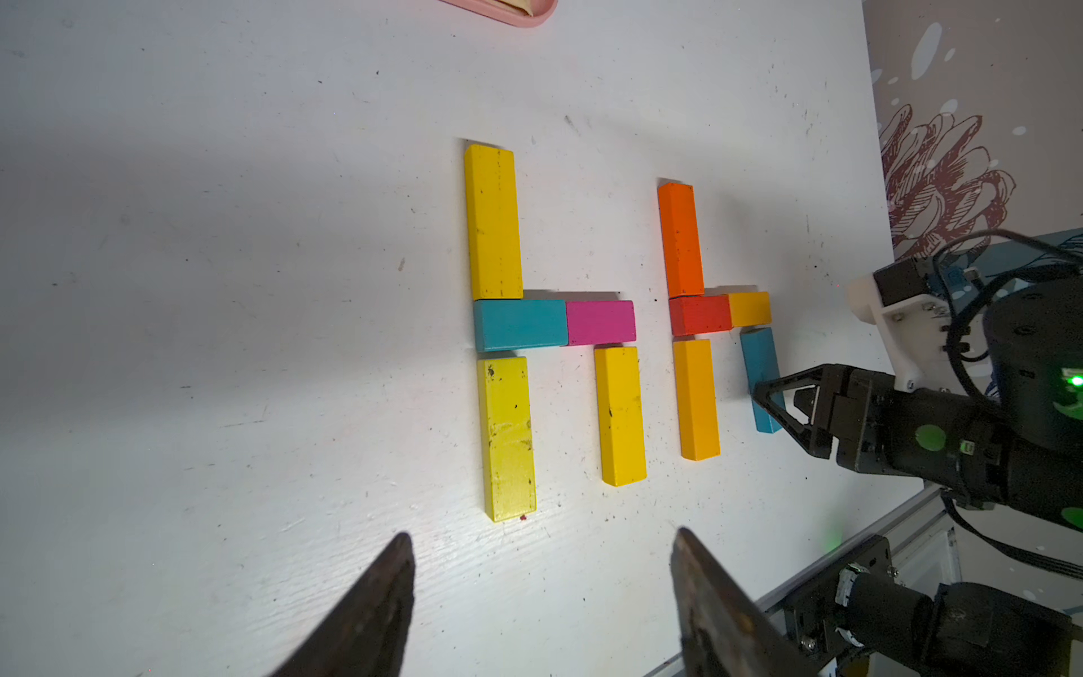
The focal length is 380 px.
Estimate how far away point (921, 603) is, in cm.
34.2
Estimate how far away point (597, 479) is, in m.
0.27
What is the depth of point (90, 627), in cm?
15.0
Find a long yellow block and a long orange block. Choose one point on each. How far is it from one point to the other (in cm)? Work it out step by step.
Long yellow block: at (615, 360), depth ≈ 26.6 cm
Long orange block: at (674, 193), depth ≈ 31.4 cm
Difference across the image ≈ 13.9 cm
Depth difference = 31.4 - 26.6 = 4.8 cm
Distance = sqrt(difference across the image^2 + depth difference^2) = sqrt(13.9^2 + 4.8^2) = 14.7 cm
